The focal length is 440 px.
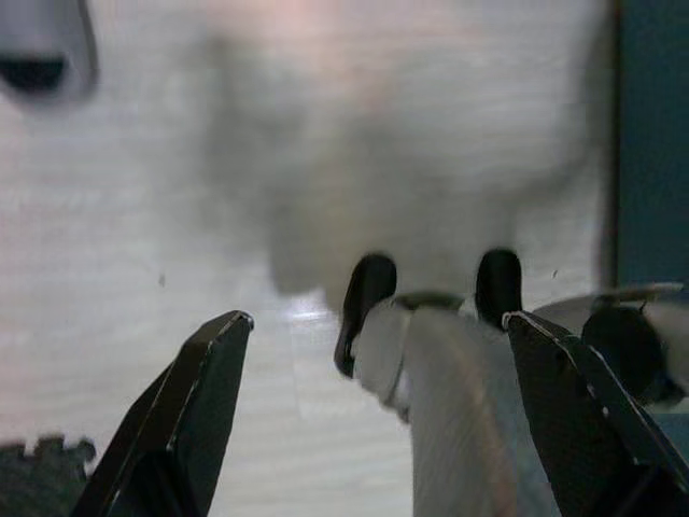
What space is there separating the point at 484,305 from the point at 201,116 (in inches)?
18.34

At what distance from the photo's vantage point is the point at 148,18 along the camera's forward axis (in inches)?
20.89

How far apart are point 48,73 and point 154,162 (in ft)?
0.50

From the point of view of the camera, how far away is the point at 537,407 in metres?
0.10

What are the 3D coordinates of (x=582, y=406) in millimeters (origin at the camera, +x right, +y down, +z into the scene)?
(42, 27, 78)

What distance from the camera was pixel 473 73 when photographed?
0.61m

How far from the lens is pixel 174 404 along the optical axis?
7.3 cm

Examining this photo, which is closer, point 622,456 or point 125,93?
point 622,456

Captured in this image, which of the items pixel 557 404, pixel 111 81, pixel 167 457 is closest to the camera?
pixel 167 457

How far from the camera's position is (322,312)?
0.64 m

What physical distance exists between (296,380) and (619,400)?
0.61 metres

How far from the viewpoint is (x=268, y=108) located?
570 mm

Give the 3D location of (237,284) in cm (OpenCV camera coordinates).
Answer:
(-15.6, 4.2, 61.5)

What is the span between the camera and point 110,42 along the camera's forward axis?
52.7 cm

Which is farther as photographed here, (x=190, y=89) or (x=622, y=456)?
(x=190, y=89)

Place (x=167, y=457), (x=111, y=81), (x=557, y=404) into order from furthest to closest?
(x=111, y=81), (x=557, y=404), (x=167, y=457)

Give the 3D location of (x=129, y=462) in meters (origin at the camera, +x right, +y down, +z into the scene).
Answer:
(-0.032, 0.031, 0.064)

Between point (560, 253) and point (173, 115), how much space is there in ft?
1.92

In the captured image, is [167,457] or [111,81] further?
[111,81]

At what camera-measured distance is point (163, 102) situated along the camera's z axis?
54.8cm

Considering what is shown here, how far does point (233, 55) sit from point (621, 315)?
51.6 centimetres

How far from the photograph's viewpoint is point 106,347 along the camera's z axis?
605mm

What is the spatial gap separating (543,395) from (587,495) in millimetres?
21
